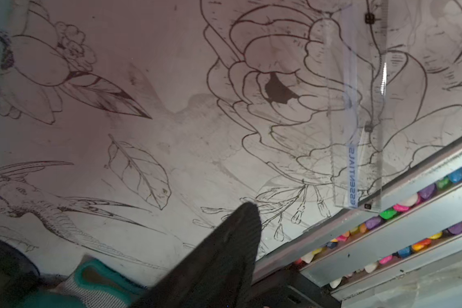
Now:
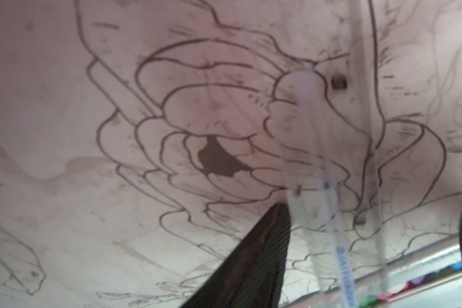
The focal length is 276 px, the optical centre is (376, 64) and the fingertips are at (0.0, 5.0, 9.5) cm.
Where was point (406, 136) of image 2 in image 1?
[397, 63]
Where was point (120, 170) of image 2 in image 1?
[219, 102]
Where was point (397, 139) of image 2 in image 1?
[391, 65]
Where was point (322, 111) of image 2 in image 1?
[339, 47]
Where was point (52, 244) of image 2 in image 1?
[177, 164]
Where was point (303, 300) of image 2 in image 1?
[341, 213]
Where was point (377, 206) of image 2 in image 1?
[384, 122]
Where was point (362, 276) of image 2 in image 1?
[382, 186]
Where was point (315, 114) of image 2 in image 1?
[335, 50]
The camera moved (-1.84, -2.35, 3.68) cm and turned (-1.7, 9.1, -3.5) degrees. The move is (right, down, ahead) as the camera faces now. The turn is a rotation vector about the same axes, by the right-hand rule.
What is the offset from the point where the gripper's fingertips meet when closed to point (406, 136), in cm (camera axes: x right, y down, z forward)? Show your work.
In image 1: (397, 63)
Lens distortion: small
Corrected for the turn = (397, 63) rotated by (1.7, -9.1, 3.5) degrees = (353, 55)
Disparity in y = 55 − 136 = -81 px
Pixels from centre = 55 − 64 = -9 px
Depth = (focal length × move down − pixels from centre × move ahead) ÷ disparity = (276 × (-2.35) − (-9) × 3.68) ÷ (-81) = (-648.6 − (-33.12)) ÷ (-81) = -615.48 ÷ (-81) = 7.6 cm
Right of the camera = (x − centre x) × depth ÷ focal length = (406 − 376) × 7.6 ÷ 276 = 0.8 cm
Down from the camera = (y − centre y) × depth ÷ focal length = (136 − 64) × 7.6 ÷ 276 = 2.0 cm
Offset = (right, down, depth) − fingertips = (0.8, 2.0, 7.6) − (0.0, 5.0, 9.5) = (0.8, -3.0, -1.9) cm
Would closing now pinch that exact spot? no
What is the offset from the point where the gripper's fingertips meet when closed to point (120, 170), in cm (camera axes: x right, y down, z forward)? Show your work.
In image 1: (219, 102)
Lens distortion: small
Corrected for the turn = (219, 102) rotated by (1.7, -9.1, 3.5) degrees = (153, 85)
Disparity in y = 85 − 170 = -85 px
Pixels from centre = 85 − 64 = 21 px
Depth = (focal length × move down − pixels from centre × move ahead) ÷ disparity = (276 × (-2.35) − 21 × 3.68) ÷ (-85) = (-648.6 − 77.28) ÷ (-85) = -725.88 ÷ (-85) = 8.5 cm
Right of the camera ≈ -8.0 cm
Down from the camera ≈ 3.1 cm
Offset = (right, down, depth) − fingertips = (-8.0, 3.1, 8.5) − (0.0, 5.0, 9.5) = (-8.0, -1.9, -1.0) cm
Would closing now pinch that exact spot? no
